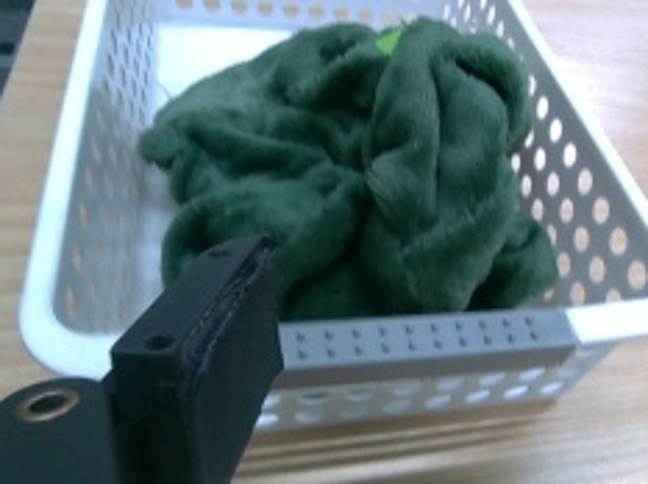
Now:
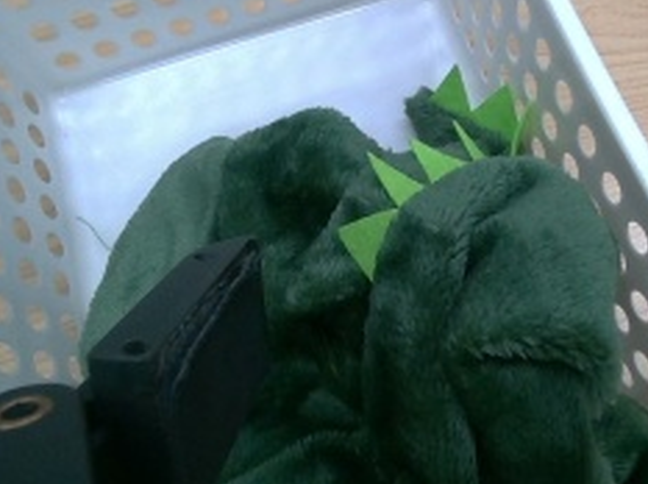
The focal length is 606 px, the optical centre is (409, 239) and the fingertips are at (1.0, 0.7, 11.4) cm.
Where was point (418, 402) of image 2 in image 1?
[412, 84]
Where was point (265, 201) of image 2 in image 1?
[318, 52]
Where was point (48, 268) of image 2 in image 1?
[138, 108]
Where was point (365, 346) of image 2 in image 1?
[384, 73]
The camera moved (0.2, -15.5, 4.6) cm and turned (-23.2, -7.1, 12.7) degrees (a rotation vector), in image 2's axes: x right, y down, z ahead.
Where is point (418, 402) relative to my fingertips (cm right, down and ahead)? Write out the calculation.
In image 1: (412, 84)
Lens distortion: small
Without the rotation = (412, 84) rotated by (23.2, 7.1, -12.7) degrees = (423, -232)
Disparity in y = -232 − 402 = -634 px
Pixels from centre = -232 − 239 = -471 px
Depth = (focal length × move down − pixels from centre × move ahead) / disparity = (606 × (-15.5) − (-471) × 4.6) / (-634) = (-9393 − (-2166.6)) / (-634) = -7226.4 / (-634) = 11.4 cm
Right of the camera = (x − centre x) × depth / focal length = (418 − 409) × 11.4 / 606 = 0.2 cm
Down from the camera = (y − centre y) × depth / focal length = (402 − 239) × 11.4 / 606 = 3.1 cm
From the fingertips = (right, down, depth) − fingertips = (0.2, 3.1, 11.4) − (1.0, 0.7, 11.4) = (-0.8, 2.4, 0.0) cm
Between the fingers? no
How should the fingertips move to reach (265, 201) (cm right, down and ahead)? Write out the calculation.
In image 1: (318, 52)
Lens distortion: small
Without the rotation = (318, 52) rotated by (23.2, 7.1, -12.7) degrees = (303, -242)
Disparity in y = -242 − 201 = -443 px
Pixels from centre = -242 − 239 = -481 px
Depth = (focal length × move down − pixels from centre × move ahead) / disparity = (606 × (-15.5) − (-481) × 4.6) / (-443) = (-9393 − (-2212.6)) / (-443) = -7180.4 / (-443) = 16.2 cm
Right of the camera = (x − centre x) × depth / focal length = (265 − 409) × 16.2 / 606 = -3.8 cm
Down from the camera = (y − centre y) × depth / focal length = (201 − 239) × 16.2 / 606 = -1.0 cm
From the fingertips = (right, down, depth) − fingertips = (-3.8, -1.0, 16.2) − (1.0, 0.7, 11.4) = (-4.8, -1.7, 4.8) cm
Between the fingers? no
